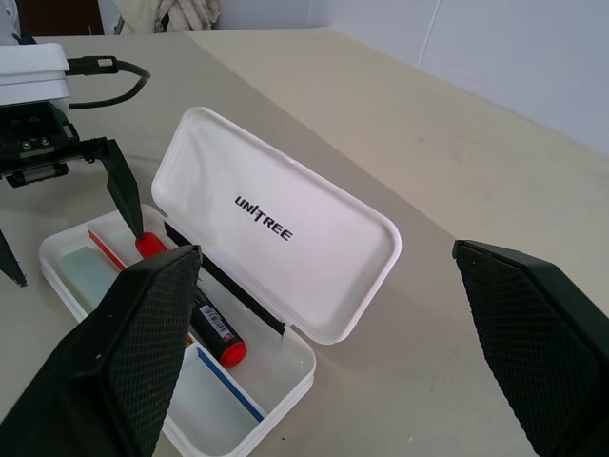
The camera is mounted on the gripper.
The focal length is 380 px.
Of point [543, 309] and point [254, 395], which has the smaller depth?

Point [543, 309].

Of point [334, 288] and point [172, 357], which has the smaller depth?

Point [172, 357].

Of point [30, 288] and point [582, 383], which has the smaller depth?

Point [582, 383].

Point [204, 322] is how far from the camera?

237 mm.

